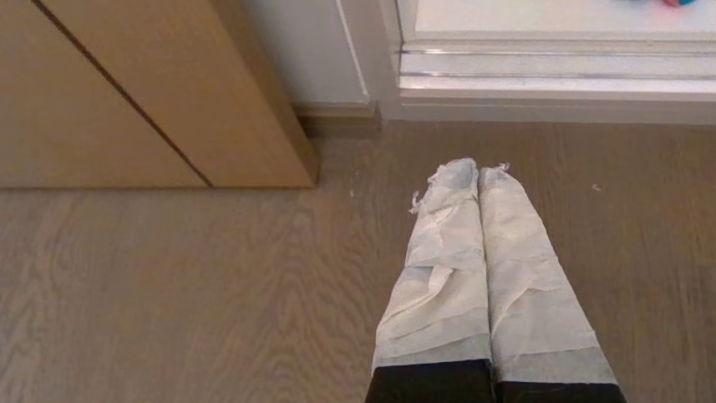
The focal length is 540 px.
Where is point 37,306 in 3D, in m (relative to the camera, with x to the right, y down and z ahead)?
(-0.456, 0.151, 0.831)

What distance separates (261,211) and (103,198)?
25.9 cm

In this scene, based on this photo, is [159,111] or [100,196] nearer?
[159,111]

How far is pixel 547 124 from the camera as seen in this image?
2.662 ft

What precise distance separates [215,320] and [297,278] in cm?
12.3

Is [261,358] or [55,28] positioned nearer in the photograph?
[55,28]

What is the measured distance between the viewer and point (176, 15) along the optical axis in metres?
0.52

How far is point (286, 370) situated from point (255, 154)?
11.29 inches

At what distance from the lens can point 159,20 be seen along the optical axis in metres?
0.53

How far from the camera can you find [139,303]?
2.631ft

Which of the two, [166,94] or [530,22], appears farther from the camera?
[530,22]

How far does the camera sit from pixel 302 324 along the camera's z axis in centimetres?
74.4

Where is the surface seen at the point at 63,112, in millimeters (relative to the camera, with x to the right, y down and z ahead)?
(-346, -106, 686)

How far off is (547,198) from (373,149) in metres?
0.27

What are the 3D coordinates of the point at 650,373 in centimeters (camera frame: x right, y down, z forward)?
(36.4, 21.5, 63.7)

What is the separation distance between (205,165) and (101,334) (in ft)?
0.90

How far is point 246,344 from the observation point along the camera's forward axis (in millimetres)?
746

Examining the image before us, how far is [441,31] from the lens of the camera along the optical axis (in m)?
0.83

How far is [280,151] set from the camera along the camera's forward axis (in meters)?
0.73

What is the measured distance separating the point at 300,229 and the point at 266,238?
0.05 metres

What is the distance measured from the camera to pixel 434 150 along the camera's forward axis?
0.83 metres
